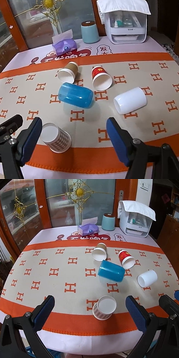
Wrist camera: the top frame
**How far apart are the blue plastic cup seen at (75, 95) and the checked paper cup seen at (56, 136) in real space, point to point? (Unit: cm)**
15.5 cm

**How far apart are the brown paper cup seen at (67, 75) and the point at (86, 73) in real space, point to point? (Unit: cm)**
9.4 cm

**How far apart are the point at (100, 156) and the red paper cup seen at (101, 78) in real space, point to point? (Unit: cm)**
25.5 cm

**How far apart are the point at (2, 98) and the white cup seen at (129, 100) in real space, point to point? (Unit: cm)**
58.5 cm

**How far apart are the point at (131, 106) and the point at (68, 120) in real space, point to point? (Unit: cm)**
20.4 cm

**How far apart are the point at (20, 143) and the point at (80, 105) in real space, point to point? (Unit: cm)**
29.2 cm

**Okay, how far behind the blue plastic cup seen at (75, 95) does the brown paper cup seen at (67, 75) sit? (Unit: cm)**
8.7 cm

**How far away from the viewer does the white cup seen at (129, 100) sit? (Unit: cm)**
31.5 cm

